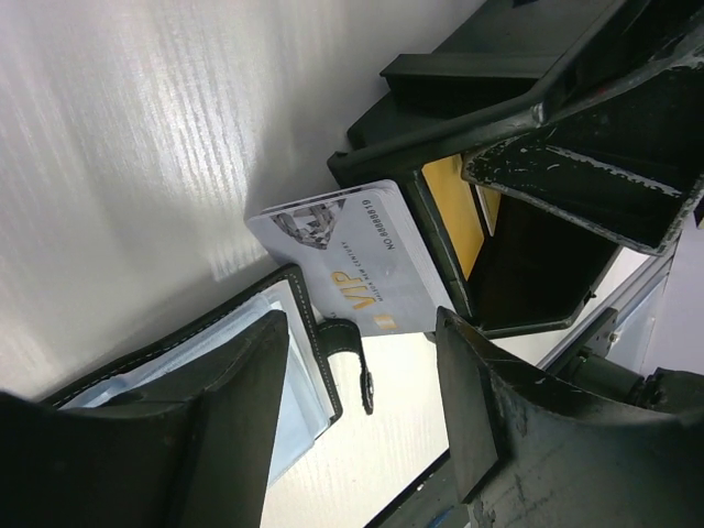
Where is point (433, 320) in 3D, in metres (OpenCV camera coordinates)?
(0.033, 0.024, 0.188)

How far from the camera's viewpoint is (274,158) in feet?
0.516

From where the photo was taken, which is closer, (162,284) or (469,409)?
(469,409)

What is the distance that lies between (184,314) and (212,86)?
7.9 centimetres

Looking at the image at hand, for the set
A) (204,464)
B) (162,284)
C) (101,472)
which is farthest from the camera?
(162,284)

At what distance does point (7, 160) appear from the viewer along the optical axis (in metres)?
0.108

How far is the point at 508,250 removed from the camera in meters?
0.225

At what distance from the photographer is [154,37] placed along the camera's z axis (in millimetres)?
120

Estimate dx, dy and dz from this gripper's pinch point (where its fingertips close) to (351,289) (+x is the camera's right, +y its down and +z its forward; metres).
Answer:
(-0.004, -0.009, 0.032)

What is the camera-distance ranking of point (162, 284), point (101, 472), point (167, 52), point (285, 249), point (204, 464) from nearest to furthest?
point (101, 472) → point (204, 464) → point (167, 52) → point (162, 284) → point (285, 249)

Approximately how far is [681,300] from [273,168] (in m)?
0.710

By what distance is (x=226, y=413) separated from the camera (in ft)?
0.271

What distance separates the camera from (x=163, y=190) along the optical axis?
13.6 cm

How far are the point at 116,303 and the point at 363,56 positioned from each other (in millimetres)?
127

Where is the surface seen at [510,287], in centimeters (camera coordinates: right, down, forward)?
(7.5, 1.1, 21.1)

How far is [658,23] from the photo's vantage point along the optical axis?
0.531ft

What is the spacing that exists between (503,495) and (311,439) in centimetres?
14.8

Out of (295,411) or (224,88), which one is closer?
(224,88)

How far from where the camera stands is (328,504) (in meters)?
0.256

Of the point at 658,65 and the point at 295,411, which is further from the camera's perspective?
the point at 295,411

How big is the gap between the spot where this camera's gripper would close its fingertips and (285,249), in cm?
4.3

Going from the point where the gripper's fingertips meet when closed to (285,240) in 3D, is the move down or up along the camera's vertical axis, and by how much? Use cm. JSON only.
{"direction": "up", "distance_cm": 2.8}

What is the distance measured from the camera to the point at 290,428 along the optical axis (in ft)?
0.646

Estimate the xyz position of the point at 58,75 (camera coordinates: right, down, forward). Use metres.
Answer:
(-0.077, -0.049, 0.109)

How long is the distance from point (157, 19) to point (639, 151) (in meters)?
0.155

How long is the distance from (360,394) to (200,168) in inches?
6.00

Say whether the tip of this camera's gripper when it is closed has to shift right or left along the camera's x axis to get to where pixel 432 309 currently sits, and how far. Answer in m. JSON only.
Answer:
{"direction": "right", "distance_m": 0.031}
